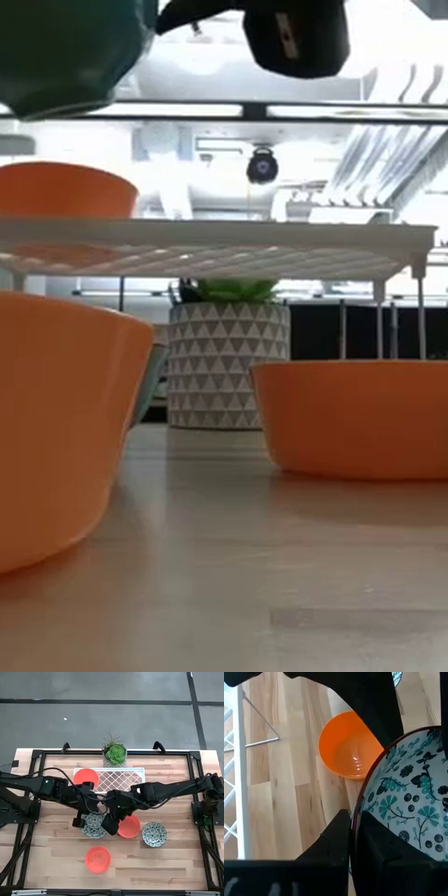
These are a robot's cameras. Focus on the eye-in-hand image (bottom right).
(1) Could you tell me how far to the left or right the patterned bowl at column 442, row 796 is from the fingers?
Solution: 6.6 cm right
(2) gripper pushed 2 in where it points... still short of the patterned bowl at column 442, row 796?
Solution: no
